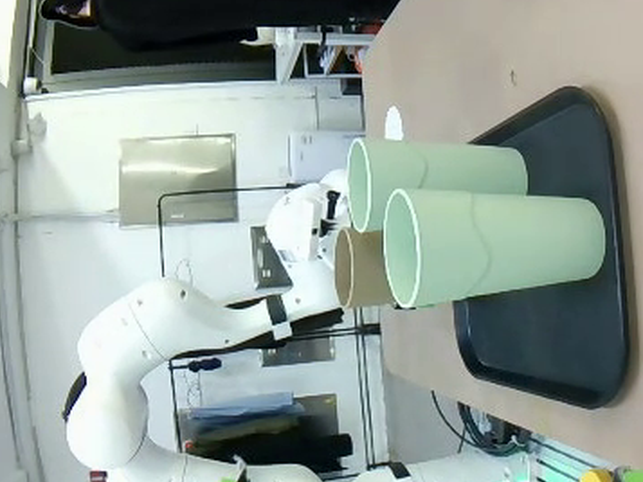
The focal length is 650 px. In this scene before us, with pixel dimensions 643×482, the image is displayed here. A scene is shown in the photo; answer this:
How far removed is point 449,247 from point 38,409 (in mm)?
4285

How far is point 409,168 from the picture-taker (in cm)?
56.1

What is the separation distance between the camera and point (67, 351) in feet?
13.538

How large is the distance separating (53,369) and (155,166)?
150.9 cm

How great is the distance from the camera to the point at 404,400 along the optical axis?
394.8cm

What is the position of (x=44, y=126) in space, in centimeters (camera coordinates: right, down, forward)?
(-192.6, -80.8, 422.8)

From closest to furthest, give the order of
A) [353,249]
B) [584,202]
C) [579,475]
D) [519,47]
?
1. [584,202]
2. [519,47]
3. [353,249]
4. [579,475]

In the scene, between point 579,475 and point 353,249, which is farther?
point 579,475

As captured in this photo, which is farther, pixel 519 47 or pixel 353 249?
pixel 353 249

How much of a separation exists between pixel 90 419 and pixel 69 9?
2.061 metres

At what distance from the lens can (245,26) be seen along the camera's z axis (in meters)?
2.445

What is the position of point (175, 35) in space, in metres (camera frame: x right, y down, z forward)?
(-0.579, -0.797, 2.426)

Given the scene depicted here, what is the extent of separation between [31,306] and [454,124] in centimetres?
400.2

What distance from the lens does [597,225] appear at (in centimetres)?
47.0

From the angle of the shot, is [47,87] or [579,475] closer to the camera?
[579,475]

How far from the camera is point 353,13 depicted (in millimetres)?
2399

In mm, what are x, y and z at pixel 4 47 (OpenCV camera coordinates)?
(-2073, -1267, 3795)

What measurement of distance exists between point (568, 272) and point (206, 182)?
13.104 feet

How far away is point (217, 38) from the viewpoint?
2.615m

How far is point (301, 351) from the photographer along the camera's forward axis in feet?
13.978

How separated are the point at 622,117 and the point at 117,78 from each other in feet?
14.262

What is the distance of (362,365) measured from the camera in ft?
14.113

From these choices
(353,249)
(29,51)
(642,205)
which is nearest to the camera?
(642,205)
